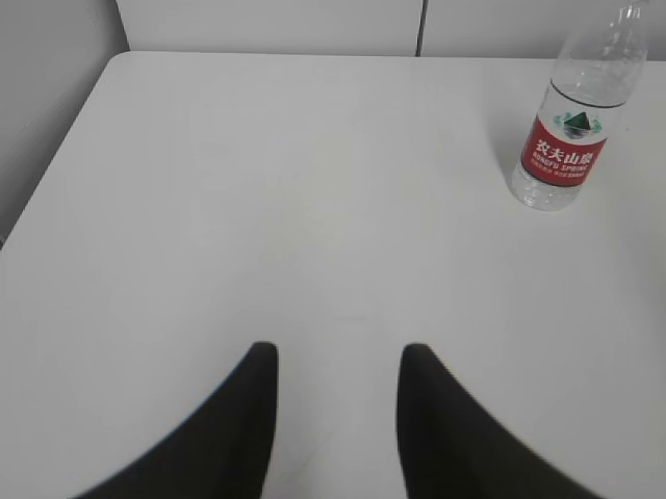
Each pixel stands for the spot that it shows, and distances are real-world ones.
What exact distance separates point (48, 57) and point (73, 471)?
1.500 ft

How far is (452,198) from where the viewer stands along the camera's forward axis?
1.693ft

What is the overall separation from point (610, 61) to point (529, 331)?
216 millimetres

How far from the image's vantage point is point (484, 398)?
14.60 inches

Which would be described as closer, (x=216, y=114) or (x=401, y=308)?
(x=401, y=308)

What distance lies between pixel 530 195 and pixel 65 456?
1.449ft

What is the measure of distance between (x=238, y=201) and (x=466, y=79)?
13.91 inches

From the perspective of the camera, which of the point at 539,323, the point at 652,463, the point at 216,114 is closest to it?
the point at 652,463

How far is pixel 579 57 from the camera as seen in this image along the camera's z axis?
15.82 inches

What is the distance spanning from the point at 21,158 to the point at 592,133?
563 millimetres

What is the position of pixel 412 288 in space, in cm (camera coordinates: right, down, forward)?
(6.8, 4.8, 43.8)

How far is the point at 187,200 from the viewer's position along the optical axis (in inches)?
20.26

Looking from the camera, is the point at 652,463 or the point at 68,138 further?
the point at 68,138

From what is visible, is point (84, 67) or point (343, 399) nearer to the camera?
point (343, 399)

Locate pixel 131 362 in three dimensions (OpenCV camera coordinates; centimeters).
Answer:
(-15.3, 9.9, 39.1)

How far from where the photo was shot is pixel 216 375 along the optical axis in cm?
38.4

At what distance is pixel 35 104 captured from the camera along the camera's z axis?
1.866 ft

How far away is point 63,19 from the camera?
0.605m

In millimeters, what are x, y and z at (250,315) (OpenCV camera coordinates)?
(-68, 68, 420)

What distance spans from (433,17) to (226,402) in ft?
2.213

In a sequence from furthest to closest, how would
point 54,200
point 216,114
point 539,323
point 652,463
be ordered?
point 216,114, point 54,200, point 539,323, point 652,463

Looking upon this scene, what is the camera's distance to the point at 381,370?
385mm

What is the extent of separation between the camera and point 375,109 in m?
0.624
